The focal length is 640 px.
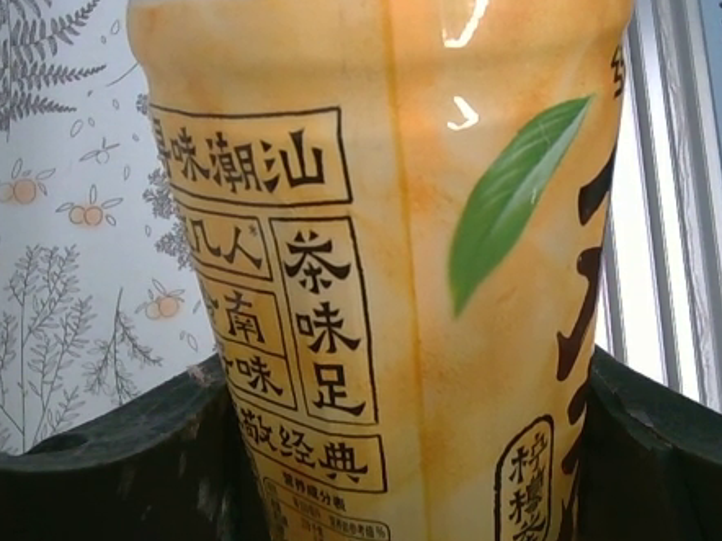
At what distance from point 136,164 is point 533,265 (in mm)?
315

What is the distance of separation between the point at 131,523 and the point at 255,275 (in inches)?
1.11

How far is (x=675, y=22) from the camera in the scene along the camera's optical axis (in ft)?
1.19

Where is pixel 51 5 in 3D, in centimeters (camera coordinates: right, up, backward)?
(-16.7, 14.4, -35.3)

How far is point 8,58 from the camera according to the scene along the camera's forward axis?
1.144 feet

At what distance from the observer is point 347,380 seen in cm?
6.9

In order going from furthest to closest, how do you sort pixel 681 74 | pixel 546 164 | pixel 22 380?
1. pixel 681 74
2. pixel 22 380
3. pixel 546 164

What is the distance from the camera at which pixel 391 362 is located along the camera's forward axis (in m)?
0.07

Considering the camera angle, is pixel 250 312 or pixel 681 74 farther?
pixel 681 74

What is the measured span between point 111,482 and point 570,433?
0.06 meters

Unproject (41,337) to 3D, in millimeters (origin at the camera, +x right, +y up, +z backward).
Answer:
(-158, -33, -332)

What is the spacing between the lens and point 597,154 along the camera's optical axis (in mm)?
67

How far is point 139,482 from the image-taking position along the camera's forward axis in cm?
7.0

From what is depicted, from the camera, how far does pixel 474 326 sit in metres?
0.07

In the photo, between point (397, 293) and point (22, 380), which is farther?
point (22, 380)

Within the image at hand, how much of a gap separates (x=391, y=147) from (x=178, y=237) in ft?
0.98

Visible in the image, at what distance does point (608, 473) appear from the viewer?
3.41 inches

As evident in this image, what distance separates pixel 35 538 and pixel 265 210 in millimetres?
33

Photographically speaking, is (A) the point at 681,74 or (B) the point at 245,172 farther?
(A) the point at 681,74

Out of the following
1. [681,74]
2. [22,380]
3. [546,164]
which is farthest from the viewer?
[681,74]

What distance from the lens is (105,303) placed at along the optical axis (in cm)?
33.5

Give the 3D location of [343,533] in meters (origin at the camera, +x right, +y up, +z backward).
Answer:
(-0.002, -0.032, -0.080)

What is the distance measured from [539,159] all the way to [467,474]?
0.04 meters
